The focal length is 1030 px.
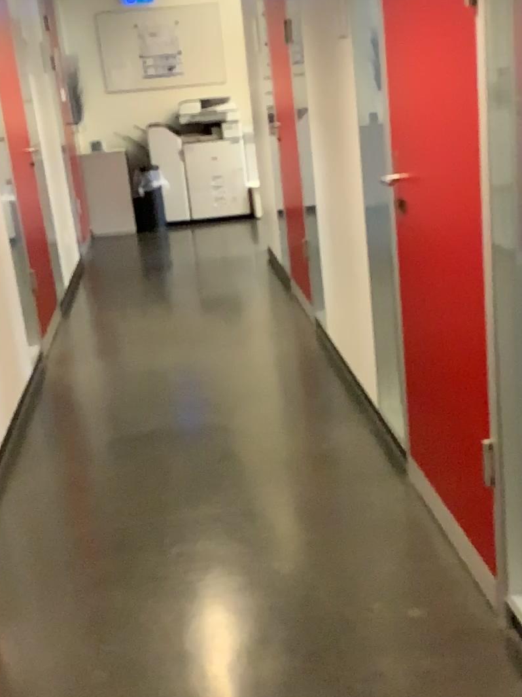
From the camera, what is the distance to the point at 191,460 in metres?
3.95

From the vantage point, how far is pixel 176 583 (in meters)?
3.02

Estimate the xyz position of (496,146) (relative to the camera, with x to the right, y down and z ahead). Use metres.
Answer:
(0.54, -0.46, 2.36)

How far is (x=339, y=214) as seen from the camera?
4500mm

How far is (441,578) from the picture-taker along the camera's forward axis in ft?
9.47

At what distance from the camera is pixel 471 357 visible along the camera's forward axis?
2.68 meters

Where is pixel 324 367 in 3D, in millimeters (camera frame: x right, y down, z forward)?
(305, 91, 4972)

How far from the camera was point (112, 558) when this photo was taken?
3.22 meters

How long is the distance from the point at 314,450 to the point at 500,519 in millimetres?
1316

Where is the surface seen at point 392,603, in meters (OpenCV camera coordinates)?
(0.36, 0.69, 2.78)

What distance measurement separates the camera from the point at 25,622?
2.89 metres

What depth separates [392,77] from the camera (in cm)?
301

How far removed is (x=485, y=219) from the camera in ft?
8.12
